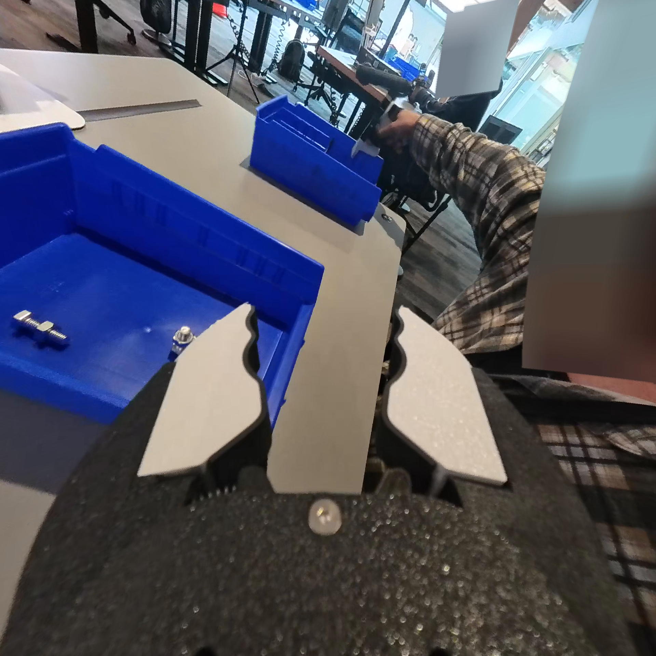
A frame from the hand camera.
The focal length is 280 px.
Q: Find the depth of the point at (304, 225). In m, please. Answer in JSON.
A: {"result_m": 0.549}
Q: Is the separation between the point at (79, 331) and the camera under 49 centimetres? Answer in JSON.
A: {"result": true}
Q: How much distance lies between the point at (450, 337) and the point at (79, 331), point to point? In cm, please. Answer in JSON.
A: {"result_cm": 45.4}
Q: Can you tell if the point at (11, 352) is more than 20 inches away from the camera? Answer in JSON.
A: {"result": false}
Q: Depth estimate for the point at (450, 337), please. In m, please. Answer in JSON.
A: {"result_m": 0.425}
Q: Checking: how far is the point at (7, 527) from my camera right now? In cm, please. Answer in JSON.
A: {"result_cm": 17.3}
